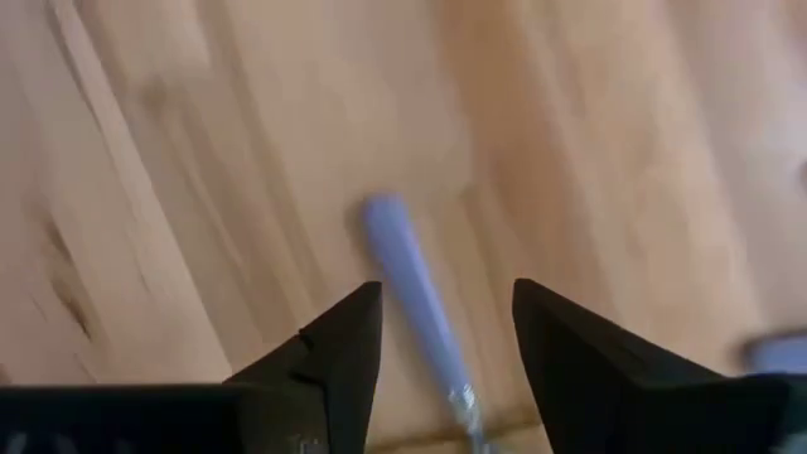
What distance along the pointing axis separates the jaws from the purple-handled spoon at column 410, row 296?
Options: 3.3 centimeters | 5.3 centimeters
5.3 centimeters
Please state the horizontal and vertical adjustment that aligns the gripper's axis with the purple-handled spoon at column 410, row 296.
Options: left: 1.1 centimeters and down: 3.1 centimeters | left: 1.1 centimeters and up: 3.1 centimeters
left: 1.1 centimeters and down: 3.1 centimeters
